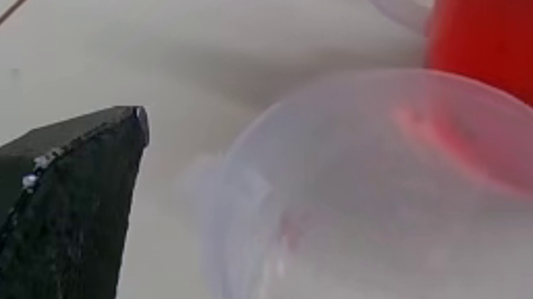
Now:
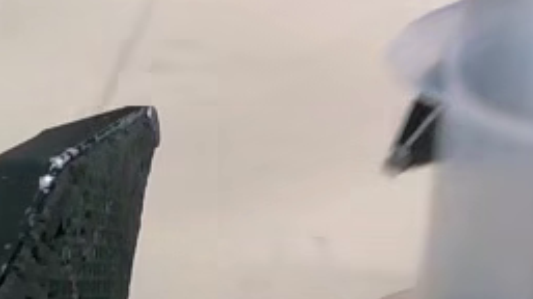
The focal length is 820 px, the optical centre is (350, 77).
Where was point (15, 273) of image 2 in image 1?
on the gripper
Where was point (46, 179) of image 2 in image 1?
on the gripper
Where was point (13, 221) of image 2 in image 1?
on the gripper
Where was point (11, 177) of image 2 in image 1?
on the gripper
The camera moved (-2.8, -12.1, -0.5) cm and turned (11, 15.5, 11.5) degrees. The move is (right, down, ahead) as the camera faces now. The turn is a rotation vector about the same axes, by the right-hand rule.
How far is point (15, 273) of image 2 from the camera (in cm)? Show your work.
Match in image 1: it moves with the camera, so can't triangulate
Estimated depth ≈ 6.5 cm
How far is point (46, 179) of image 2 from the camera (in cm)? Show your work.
Match in image 1: it moves with the camera, so can't triangulate
Estimated depth ≈ 7.3 cm
